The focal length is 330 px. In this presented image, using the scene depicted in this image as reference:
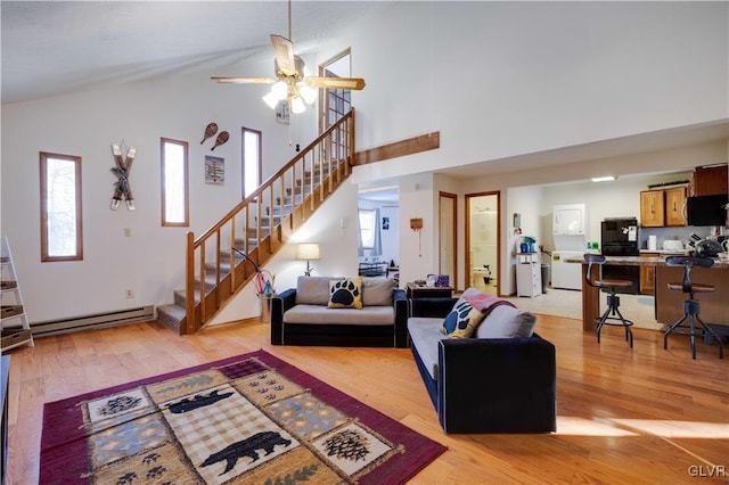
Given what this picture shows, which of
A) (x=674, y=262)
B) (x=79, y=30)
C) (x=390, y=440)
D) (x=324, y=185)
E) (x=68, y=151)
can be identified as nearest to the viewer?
(x=390, y=440)

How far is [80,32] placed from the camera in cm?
258

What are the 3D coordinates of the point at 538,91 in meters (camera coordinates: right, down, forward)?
(2.20, -1.91, 4.12)

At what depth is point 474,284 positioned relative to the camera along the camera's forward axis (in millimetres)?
7207

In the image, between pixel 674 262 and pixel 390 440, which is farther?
pixel 674 262

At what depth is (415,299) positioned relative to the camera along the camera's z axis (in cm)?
343

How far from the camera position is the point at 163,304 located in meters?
5.05

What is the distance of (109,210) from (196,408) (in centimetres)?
369

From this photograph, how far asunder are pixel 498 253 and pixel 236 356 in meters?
5.12

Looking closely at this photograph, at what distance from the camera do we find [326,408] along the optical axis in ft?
7.64

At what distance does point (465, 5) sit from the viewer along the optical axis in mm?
4734

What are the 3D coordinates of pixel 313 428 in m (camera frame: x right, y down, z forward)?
(-0.33, 1.19, 2.09)

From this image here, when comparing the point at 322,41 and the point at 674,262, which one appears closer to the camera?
the point at 674,262

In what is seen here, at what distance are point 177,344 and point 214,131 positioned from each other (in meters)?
3.66

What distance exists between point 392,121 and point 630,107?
3.34 meters

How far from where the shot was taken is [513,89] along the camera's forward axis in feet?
14.2

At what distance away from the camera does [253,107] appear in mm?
6215

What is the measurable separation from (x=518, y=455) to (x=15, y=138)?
5.97 m

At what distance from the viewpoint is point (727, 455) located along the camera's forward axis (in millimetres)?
1819

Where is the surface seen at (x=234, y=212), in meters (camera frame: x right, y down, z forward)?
(-1.78, -0.41, 4.45)

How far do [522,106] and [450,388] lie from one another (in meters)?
3.81

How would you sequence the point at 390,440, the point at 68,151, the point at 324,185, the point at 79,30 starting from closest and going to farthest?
the point at 390,440, the point at 79,30, the point at 68,151, the point at 324,185

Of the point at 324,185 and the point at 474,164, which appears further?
the point at 324,185
